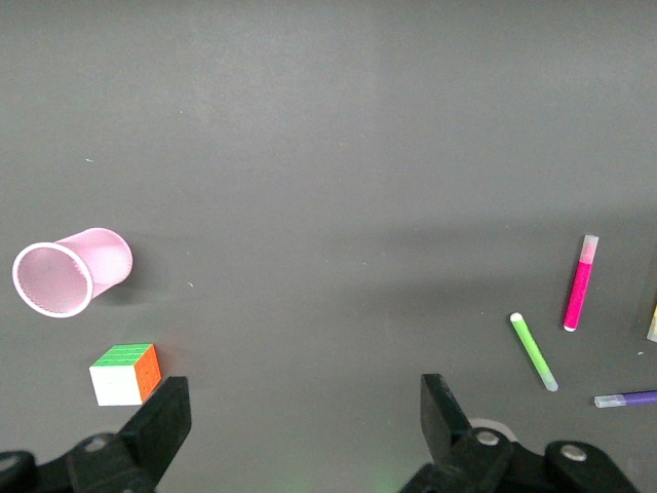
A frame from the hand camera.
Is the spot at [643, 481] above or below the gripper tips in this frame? Below.
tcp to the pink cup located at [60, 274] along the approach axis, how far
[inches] 12.4 inches.
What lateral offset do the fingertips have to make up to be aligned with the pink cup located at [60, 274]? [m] 0.319 metres to the left.
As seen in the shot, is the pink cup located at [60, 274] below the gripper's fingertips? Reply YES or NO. NO.
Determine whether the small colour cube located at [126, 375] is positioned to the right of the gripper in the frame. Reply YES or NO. NO.
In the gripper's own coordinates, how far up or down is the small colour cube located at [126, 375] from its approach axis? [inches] 5.1 inches down.
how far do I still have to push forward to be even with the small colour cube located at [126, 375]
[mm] 341 millimetres.
